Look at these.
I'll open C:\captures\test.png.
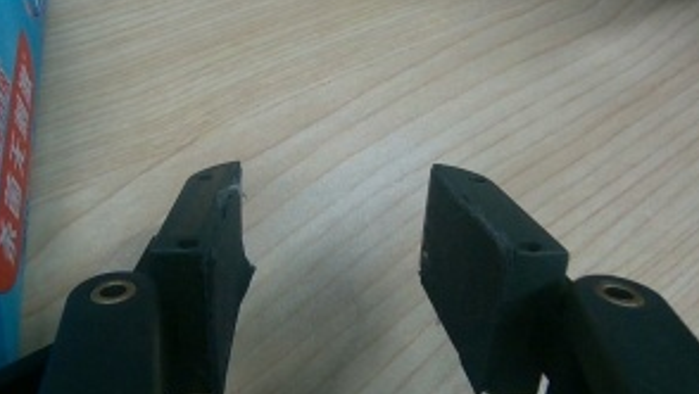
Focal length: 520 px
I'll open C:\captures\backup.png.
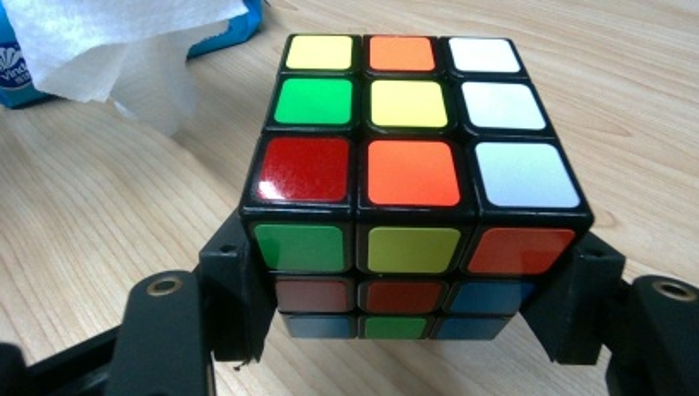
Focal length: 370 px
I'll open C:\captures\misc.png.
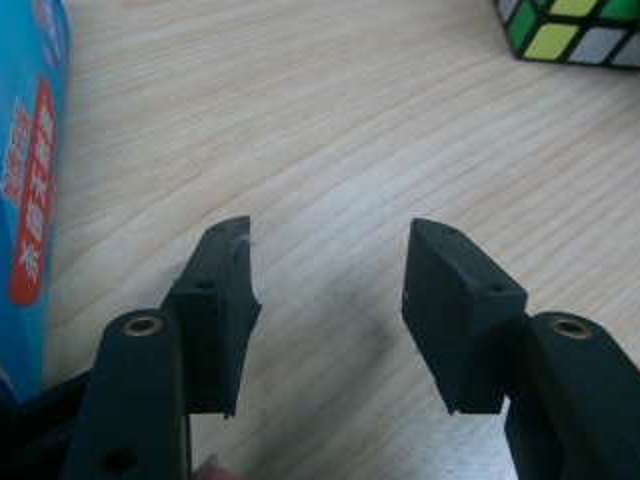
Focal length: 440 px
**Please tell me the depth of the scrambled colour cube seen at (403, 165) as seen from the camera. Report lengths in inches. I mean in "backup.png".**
2.7 inches

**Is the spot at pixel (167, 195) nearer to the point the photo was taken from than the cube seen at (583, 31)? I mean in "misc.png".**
yes

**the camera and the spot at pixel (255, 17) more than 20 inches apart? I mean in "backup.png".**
no

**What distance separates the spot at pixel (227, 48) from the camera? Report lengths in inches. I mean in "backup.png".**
11.8 inches

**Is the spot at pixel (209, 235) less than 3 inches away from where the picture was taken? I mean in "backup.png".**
no

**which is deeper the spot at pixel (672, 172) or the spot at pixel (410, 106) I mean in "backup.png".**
the spot at pixel (672, 172)

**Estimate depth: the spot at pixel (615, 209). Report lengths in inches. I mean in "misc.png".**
5.8 inches

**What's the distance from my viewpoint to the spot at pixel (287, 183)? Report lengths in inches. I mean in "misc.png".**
5.3 inches

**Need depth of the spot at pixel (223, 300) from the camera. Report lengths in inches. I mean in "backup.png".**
2.7 inches

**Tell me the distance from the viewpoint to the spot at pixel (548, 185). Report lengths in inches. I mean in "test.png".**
5.9 inches

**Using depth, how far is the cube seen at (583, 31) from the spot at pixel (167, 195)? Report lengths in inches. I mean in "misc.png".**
6.6 inches

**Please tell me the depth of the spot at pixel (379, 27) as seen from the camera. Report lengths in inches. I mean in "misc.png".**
7.2 inches

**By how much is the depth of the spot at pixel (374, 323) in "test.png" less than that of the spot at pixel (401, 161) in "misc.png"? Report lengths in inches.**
1.0 inches

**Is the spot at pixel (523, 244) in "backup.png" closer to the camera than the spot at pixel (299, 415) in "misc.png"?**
yes

